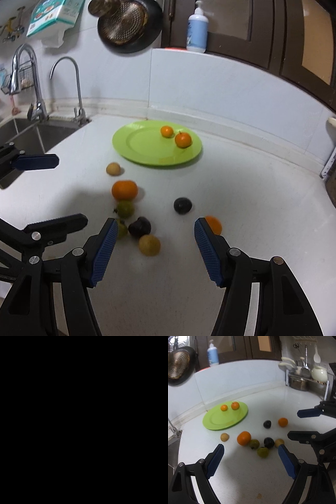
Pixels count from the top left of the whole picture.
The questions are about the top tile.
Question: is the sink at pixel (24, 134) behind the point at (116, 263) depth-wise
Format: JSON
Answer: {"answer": true}

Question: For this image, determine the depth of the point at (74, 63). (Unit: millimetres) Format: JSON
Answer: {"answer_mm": 352}

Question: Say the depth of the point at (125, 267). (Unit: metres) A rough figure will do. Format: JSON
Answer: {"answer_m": 0.17}

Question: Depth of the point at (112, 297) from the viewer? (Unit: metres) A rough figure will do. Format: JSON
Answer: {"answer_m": 0.13}

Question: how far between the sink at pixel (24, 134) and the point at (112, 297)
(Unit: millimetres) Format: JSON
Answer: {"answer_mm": 698}

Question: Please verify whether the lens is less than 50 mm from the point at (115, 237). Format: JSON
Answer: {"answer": false}

